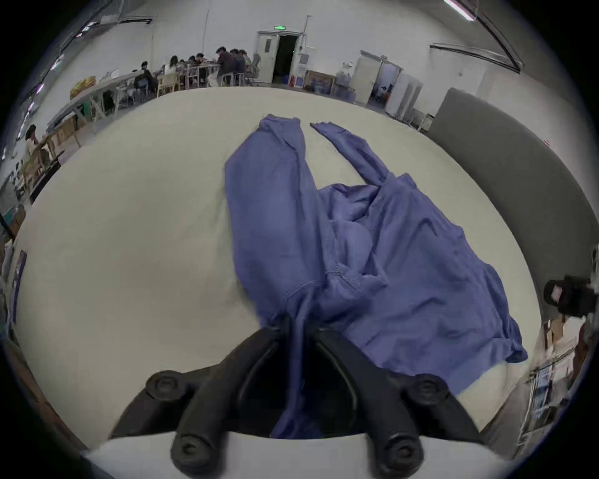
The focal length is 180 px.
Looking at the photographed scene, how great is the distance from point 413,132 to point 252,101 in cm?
101.0

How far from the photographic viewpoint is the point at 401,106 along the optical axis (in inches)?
169.89

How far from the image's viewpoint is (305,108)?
533mm

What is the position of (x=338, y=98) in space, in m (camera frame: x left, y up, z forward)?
(-1.272, 4.723, 4.556)

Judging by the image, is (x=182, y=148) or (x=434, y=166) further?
(x=434, y=166)

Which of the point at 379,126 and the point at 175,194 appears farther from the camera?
the point at 379,126

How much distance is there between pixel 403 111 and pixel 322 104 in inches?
253.97

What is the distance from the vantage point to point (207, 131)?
0.300 metres

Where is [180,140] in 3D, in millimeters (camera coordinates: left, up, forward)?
(239, 200, 267)

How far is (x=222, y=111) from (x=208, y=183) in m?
0.388

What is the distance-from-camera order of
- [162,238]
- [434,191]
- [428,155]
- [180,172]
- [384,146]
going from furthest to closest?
[428,155], [384,146], [434,191], [180,172], [162,238]

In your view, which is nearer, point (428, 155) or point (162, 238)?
point (162, 238)

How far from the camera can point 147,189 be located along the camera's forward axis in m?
0.178

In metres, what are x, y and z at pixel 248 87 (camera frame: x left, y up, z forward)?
(0.313, 0.936, 0.789)

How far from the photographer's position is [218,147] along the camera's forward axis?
260 mm

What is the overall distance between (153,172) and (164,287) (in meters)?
0.200

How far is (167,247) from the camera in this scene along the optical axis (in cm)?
14.2

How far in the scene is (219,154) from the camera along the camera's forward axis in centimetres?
24.6

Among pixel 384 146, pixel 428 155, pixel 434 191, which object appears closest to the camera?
pixel 434 191

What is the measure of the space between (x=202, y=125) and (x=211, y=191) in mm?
276

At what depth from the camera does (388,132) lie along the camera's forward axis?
58.4cm

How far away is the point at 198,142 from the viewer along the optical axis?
0.265 meters
